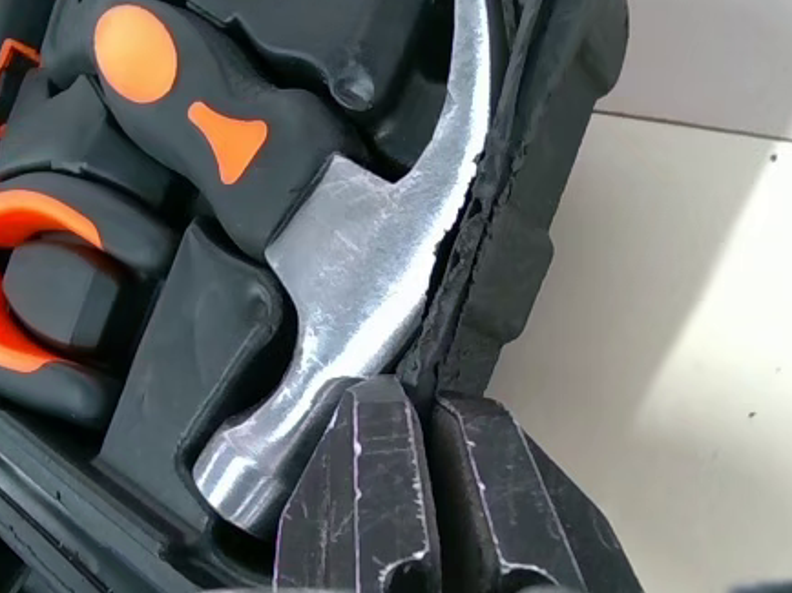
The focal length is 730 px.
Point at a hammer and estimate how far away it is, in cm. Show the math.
Pixel: (340, 300)
Endpoints: (206, 498), (490, 56)
Size in pixels = √((490 - 206)² + (498 - 56)²) = 525 px
True size ≈ 8.3 cm
Distance from the camera = focal length × true size / size in pixels = 730 × 8.3 / 525 = 11.5 cm
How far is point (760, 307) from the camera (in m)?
0.121
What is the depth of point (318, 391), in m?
0.117
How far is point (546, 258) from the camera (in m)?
0.106
